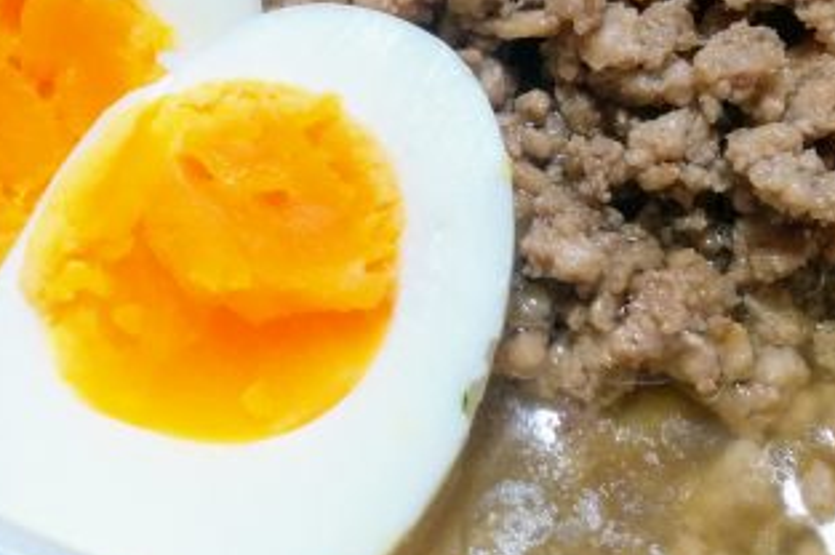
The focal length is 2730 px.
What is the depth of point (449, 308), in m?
0.240
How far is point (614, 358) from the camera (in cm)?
24.6
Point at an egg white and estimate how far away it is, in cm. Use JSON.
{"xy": [329, 460], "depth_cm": 23.4}
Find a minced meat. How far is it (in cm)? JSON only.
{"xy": [798, 86], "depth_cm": 25.4}
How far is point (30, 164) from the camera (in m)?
0.254
